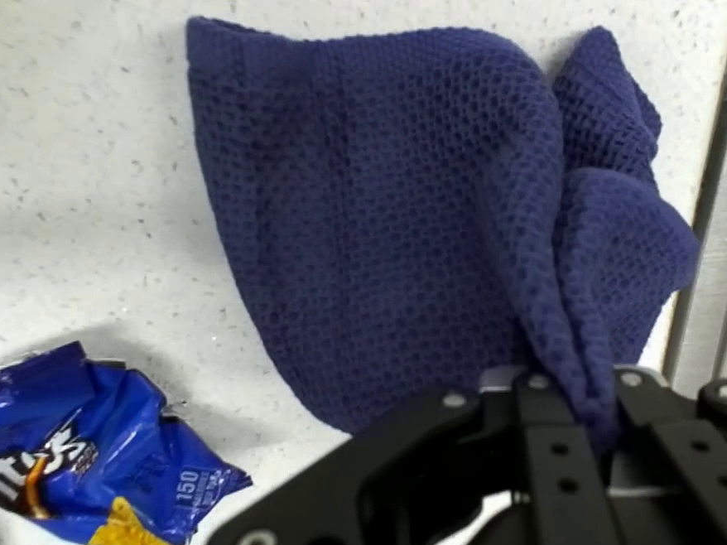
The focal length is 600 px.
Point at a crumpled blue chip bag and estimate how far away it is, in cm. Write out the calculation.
Position in the image: (103, 455)
Edges: (36, 523), (119, 362)
Size in the image = √((119 - 36)² + (523 - 362)²) = 181 px
Physical size ≈ 7.4 cm
Distance from the camera = focal length · physical size / size in the image = 600 · 7.4 / 181 = 24.5 cm
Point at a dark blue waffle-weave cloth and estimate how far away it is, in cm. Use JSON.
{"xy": [402, 208], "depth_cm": 18.6}
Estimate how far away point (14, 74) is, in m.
0.213
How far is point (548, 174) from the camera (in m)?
0.153
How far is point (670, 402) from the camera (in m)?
0.121
